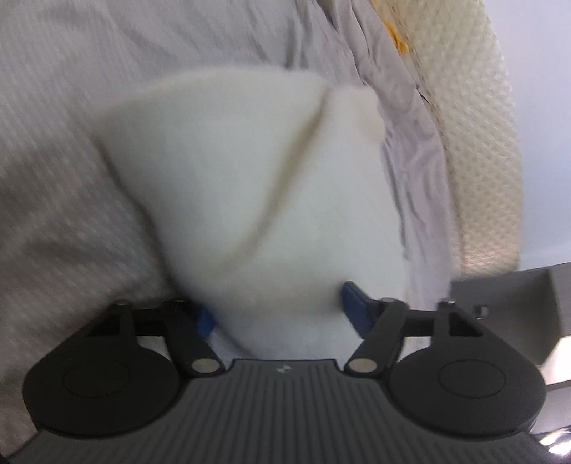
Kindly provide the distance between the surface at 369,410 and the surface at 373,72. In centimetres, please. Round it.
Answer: Estimated: 69 centimetres.
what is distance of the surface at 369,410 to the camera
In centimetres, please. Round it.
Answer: 4 centimetres from the camera.
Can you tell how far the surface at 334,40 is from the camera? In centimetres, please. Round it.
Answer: Depth: 41 centimetres.
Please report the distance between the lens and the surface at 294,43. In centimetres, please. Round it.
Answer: The surface at 294,43 sits about 28 centimetres away.
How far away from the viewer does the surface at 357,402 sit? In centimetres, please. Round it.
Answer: About 5 centimetres.
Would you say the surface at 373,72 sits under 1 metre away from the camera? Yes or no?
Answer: Yes
